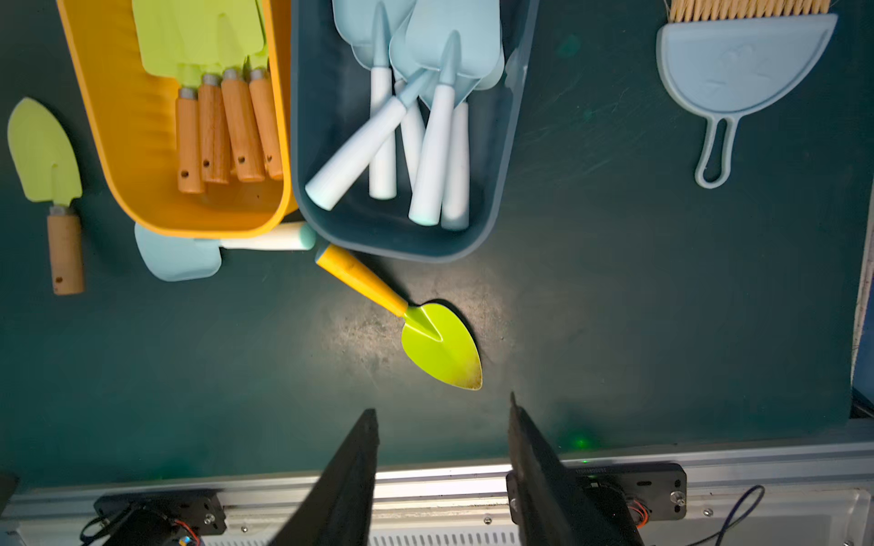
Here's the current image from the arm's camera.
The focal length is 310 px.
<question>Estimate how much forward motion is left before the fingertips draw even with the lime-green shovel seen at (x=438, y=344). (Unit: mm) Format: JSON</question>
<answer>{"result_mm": 200}</answer>
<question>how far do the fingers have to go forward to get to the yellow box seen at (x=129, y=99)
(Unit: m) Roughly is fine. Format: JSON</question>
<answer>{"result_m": 0.23}</answer>
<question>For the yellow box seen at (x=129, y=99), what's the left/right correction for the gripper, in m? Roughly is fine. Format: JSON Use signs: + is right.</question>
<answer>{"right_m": -0.27}</answer>
